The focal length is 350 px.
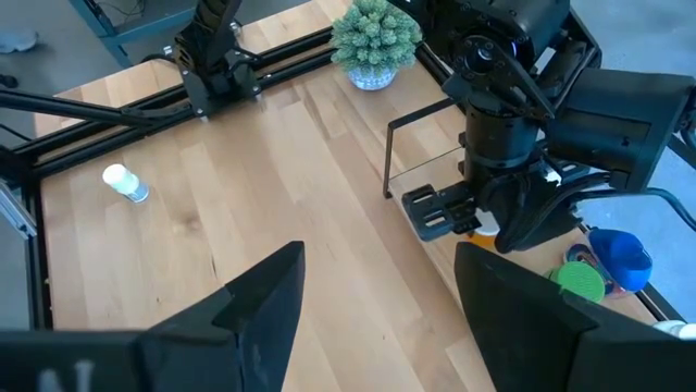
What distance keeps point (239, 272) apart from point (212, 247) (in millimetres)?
61

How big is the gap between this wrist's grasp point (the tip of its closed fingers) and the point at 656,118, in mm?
204

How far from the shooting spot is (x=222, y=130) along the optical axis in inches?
24.95

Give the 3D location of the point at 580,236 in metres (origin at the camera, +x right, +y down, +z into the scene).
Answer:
(0.281, 0.052, 0.417)

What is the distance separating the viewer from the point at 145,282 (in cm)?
51.5

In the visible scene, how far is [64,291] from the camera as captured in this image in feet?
1.691

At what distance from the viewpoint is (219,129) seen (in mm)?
635

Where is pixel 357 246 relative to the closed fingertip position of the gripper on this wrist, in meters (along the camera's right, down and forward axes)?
(0.005, 0.060, 0.414)

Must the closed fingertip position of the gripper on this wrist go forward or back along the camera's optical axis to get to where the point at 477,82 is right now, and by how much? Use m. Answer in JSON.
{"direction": "forward", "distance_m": 0.125}

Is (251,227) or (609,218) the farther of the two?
(609,218)

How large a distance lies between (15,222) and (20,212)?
0.016m

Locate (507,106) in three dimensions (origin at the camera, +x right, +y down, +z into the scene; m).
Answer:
(0.109, -0.059, 0.236)

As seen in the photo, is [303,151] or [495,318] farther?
[303,151]

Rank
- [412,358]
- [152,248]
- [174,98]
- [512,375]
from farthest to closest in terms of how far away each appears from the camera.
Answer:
[174,98], [152,248], [412,358], [512,375]

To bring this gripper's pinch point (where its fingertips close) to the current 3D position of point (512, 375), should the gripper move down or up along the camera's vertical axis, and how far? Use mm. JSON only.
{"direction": "down", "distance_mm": 20}

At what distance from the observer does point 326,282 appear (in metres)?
0.502

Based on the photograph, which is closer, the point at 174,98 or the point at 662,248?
the point at 174,98

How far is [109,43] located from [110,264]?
1.561m

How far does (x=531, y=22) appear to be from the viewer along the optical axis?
20.2cm

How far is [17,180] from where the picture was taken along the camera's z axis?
1.894 feet

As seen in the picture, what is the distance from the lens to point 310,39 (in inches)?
27.59

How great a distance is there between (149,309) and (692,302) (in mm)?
1610

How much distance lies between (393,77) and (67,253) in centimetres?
62.4

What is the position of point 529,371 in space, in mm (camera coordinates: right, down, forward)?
(36, 35, 68)

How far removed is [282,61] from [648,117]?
624 mm

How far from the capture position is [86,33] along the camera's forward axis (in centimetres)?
191.5

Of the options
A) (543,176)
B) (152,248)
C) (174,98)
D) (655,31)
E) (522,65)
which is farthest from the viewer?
(655,31)
